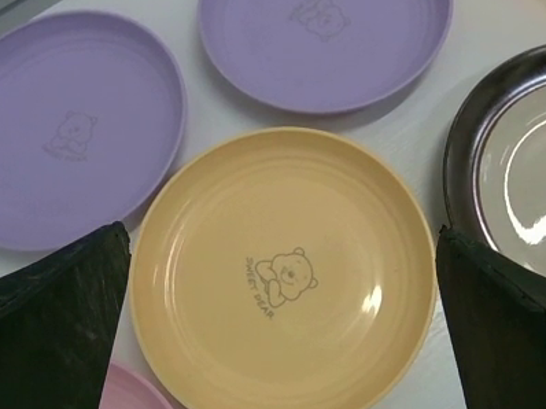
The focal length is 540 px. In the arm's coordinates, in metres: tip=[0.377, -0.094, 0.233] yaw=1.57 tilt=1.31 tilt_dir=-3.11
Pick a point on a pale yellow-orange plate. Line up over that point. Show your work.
Pale yellow-orange plate: pixel (284, 271)
Spot straight below the gripper: (341, 345)
Offset right in the picture ~ -0.037 m
Offset up in the picture ~ 0.050 m
Picture right, in the arm's axes = (cos(yaw), sin(yaw)) = (cos(1.57), sin(1.57)) = (0.001, 1.000)
Picture up, in the arm's axes = (-sin(yaw), cos(yaw)) = (-1.000, 0.001)
Move = offset right * picture right + offset up * picture up = -0.037 * (0.001, 1.000) + 0.050 * (-1.000, 0.001) = (-0.050, -0.037) m
Target = tip + move = (0.377, -0.094) + (-0.050, -0.037) = (0.327, -0.131) m
Distance to move = sqrt((-0.050)**2 + (-0.037)**2) = 0.062 m
Already lined up (within 0.02 m)? 0.062 >= 0.02, so no
